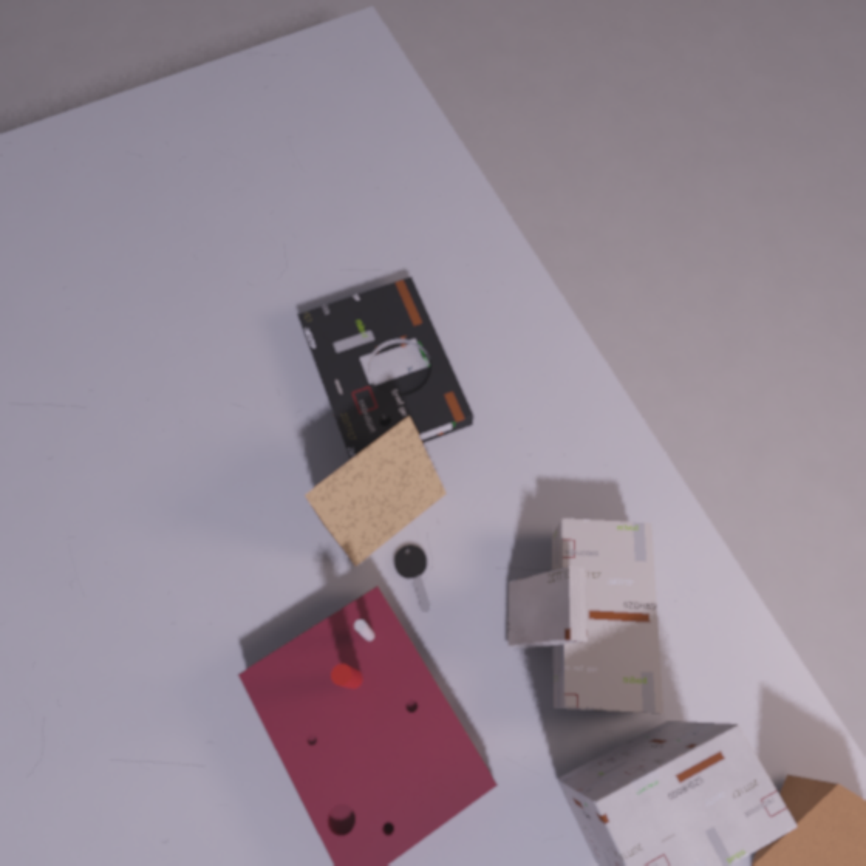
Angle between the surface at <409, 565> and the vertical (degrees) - 90 degrees
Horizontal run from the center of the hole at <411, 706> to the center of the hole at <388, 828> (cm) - 7 cm
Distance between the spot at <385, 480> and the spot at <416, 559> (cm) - 7 cm
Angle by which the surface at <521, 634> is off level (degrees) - 66 degrees
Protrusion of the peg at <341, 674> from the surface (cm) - 7 cm
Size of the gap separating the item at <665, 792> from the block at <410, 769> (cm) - 4 cm
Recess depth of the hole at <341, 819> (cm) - 1 cm
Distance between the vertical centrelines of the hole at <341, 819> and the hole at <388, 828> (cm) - 3 cm
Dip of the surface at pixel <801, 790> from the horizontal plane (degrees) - 90 degrees
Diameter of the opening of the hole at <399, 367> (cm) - 5 cm
